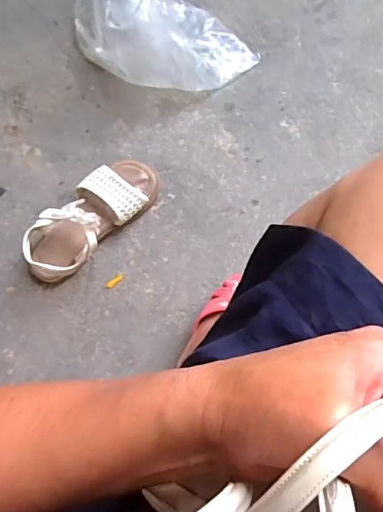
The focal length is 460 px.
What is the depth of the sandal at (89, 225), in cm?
67.2
